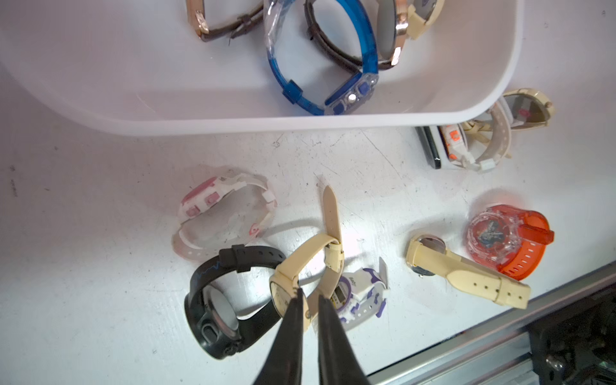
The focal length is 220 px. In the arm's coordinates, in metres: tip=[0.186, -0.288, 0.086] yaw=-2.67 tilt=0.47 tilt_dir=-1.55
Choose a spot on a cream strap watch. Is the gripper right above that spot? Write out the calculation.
Cream strap watch: pixel (482, 282)
Spot straight below the gripper: (296, 275)
Gap right in the image ≈ 0.124 m
Gap up in the image ≈ -0.013 m
Image right, in the arm's axes = (cos(yaw), sin(yaw)) = (cos(-2.67), sin(-2.67)) = (-0.891, -0.454)
Image up, in the arm's axes = (-sin(yaw), cos(yaw)) = (0.454, -0.891)
Move = gap right · image right + gap up · image up = 0.124 · (-0.891, -0.454) + (-0.013) · (0.454, -0.891) = (-0.116, -0.045) m
New position = tip + move = (0.186, -0.288) + (-0.116, -0.045) = (0.070, -0.333) m
Distance to move = √((-0.116)² + (-0.045)²) = 0.124 m
Lined up (within 0.02 m)? 0.124 ≥ 0.02, so no
